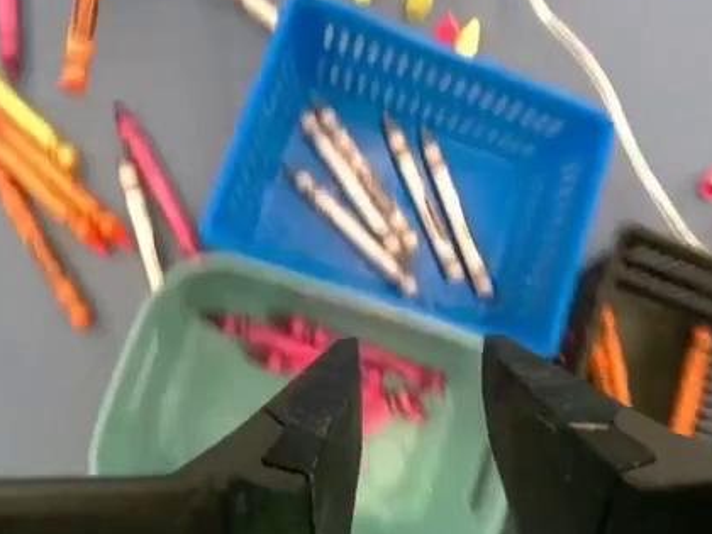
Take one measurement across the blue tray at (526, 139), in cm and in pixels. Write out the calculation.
Physical size ≈ 15.0 cm
Edges: (243, 114), (587, 225)
Size in pixels = sqrt((587 - 243)^2 + (225 - 114)^2) = 361 px
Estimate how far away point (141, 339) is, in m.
0.20
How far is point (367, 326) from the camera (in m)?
0.27
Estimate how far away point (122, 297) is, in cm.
25.8
